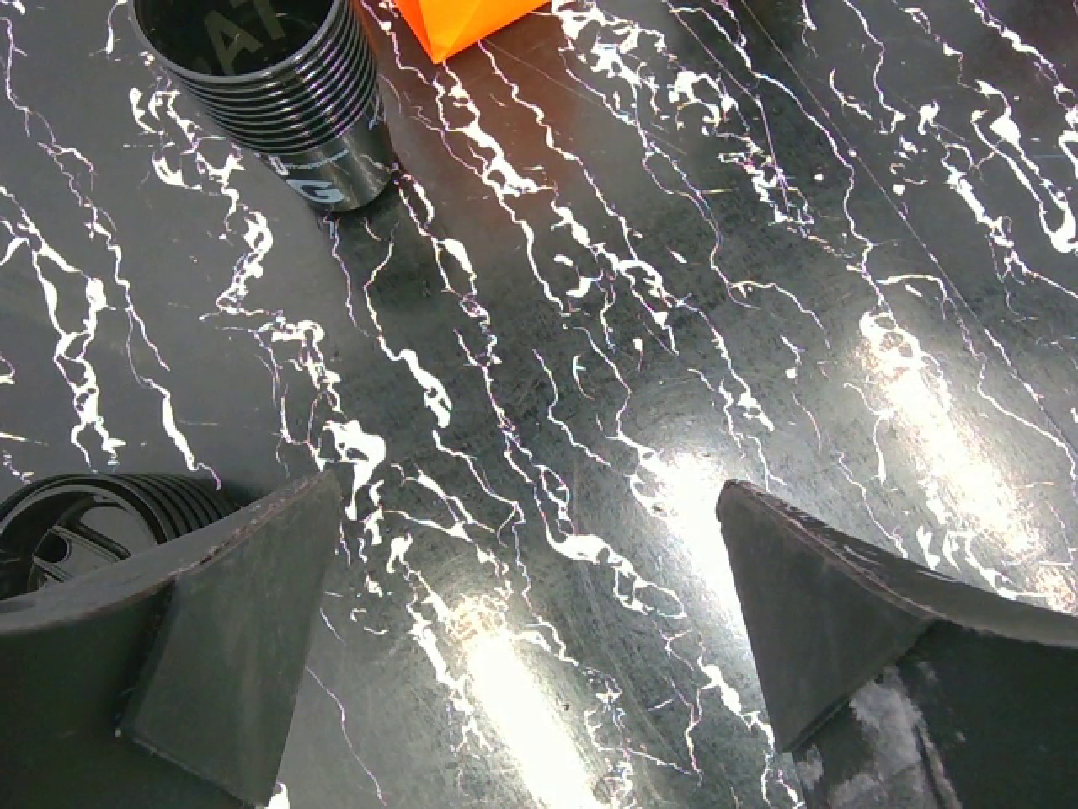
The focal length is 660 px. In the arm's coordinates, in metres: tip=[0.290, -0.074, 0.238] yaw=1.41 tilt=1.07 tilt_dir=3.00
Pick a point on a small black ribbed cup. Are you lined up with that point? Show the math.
Small black ribbed cup: at (282, 71)
Where the gripper would land if it went straight down: (548, 525)
Error right in the image ≈ -0.109 m
Error up in the image ≈ 0.177 m
Image right, in the arm's axes = (cos(yaw), sin(yaw)) = (cos(1.41), sin(1.41)) = (0.160, 0.987)
Image up, in the arm's axes = (-sin(yaw), cos(yaw)) = (-0.987, 0.160)
Move = error right × image right + error up × image up = -0.109 × (0.160, 0.987) + 0.177 × (-0.987, 0.160) = (-0.192, -0.079) m
Goal = tip + move = (0.290, -0.074) + (-0.192, -0.079) = (0.098, -0.153) m
Length of the move = √((-0.192)² + (-0.079)²) = 0.208 m
Lined up (within 0.02 m)? 0.208 ≥ 0.02, so no
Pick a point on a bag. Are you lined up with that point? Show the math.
Bag: at (447, 26)
Where the gripper would land if it went straight down: (548, 525)
Error right in the image ≈ -0.064 m
Error up in the image ≈ 0.297 m
Image right, in the arm's axes = (cos(yaw), sin(yaw)) = (cos(1.41), sin(1.41)) = (0.160, 0.987)
Image up, in the arm's axes = (-sin(yaw), cos(yaw)) = (-0.987, 0.160)
Move = error right × image right + error up × image up = -0.064 × (0.160, 0.987) + 0.297 × (-0.987, 0.160) = (-0.303, -0.016) m
Goal = tip + move = (0.290, -0.074) + (-0.303, -0.016) = (-0.013, -0.090) m
Length of the move = √((-0.303)² + (-0.016)²) = 0.303 m
Lined up (within 0.02 m)? 0.303 ≥ 0.02, so no
